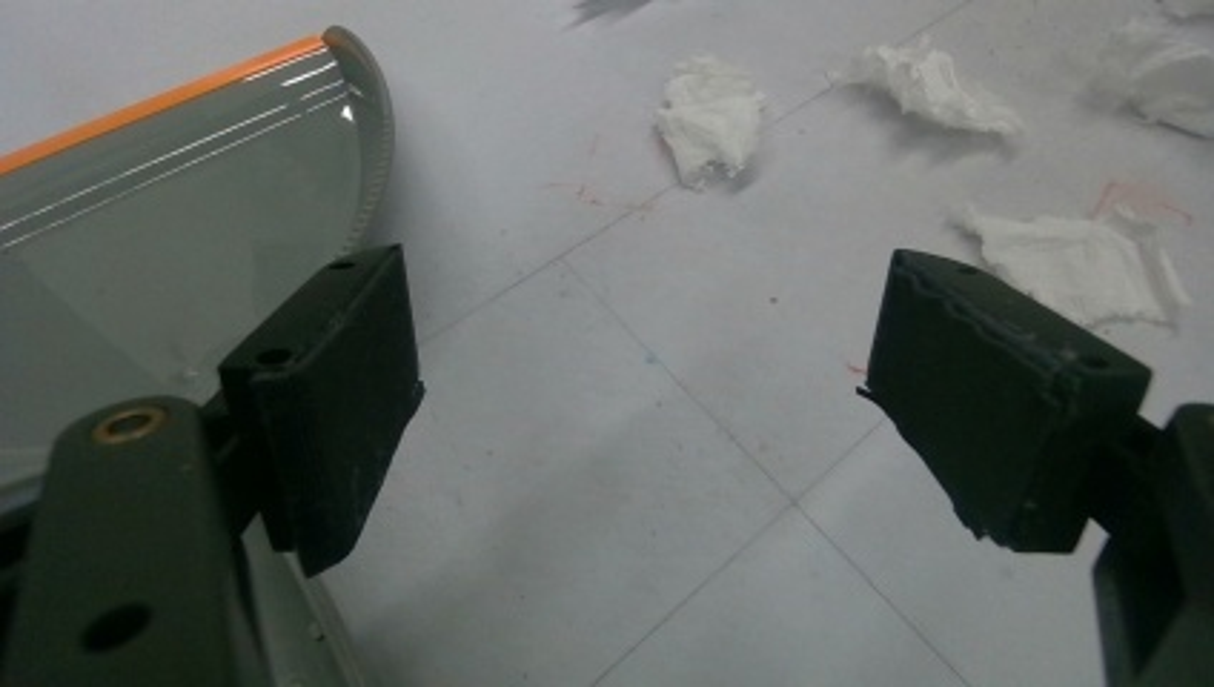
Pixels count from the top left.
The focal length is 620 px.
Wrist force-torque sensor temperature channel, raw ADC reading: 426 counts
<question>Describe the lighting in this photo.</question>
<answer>The lighting is dim and fairly even, with soft shadows.</answer>
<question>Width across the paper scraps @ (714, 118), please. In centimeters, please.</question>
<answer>3.5</answer>
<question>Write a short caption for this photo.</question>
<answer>Robot gripper above a littered surface</answer>
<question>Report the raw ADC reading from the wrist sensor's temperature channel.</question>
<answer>426 counts</answer>
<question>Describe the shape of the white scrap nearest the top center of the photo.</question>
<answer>It is a crumpled, irregular, roughly oval wad.</answer>
